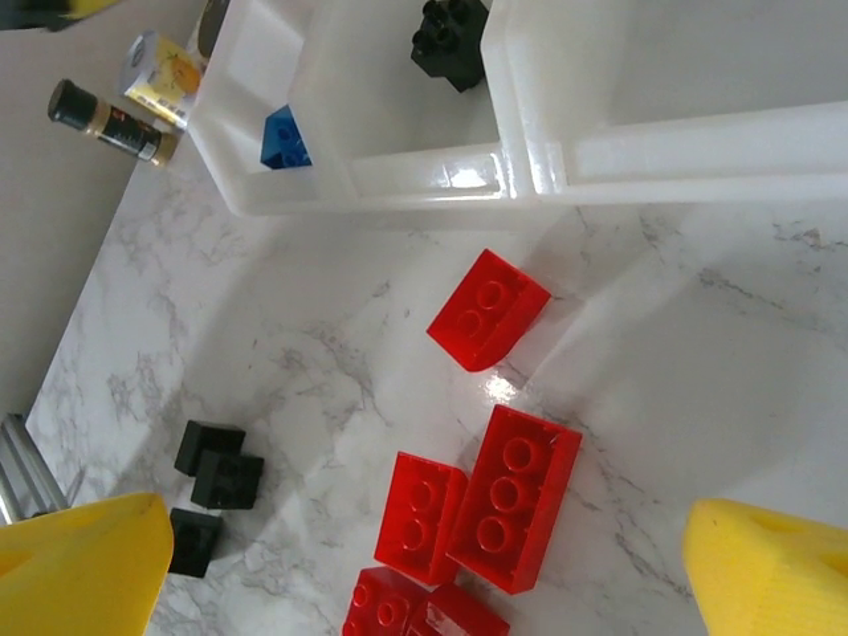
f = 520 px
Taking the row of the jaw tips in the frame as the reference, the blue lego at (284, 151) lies above it.
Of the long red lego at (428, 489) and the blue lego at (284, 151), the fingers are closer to the long red lego.
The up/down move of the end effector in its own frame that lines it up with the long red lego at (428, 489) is 0.085 m down.
